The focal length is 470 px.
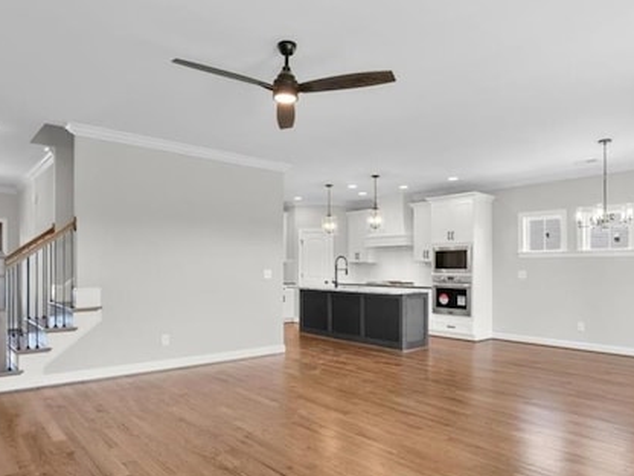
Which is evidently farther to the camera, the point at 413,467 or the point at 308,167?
the point at 308,167

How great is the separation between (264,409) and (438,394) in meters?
1.73

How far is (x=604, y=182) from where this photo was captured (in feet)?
22.7

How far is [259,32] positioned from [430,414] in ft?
10.6

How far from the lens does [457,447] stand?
3.20 meters

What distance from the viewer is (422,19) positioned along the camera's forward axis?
284cm

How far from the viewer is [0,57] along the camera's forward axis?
3.31 metres

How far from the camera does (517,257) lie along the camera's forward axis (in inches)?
315

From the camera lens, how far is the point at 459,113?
4573 millimetres

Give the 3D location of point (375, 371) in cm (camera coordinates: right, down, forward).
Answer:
(70, 160, 556)

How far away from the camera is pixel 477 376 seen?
17.6 ft

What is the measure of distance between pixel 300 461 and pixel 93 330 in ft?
10.1

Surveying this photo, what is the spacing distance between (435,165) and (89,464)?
5.70 metres

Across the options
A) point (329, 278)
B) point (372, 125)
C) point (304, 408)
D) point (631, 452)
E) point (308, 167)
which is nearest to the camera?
point (631, 452)

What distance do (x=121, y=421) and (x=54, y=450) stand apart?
0.62 metres

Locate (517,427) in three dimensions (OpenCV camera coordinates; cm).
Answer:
(155, 148, 361)

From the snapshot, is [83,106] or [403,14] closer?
[403,14]

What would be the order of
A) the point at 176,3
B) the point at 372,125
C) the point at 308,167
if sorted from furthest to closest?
the point at 308,167, the point at 372,125, the point at 176,3

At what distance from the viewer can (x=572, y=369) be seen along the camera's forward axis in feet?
18.9

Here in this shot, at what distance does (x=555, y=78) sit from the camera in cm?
373

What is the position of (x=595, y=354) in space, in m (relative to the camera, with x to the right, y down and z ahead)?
(4.04, 1.70, 6.81)

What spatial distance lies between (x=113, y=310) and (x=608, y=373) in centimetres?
583
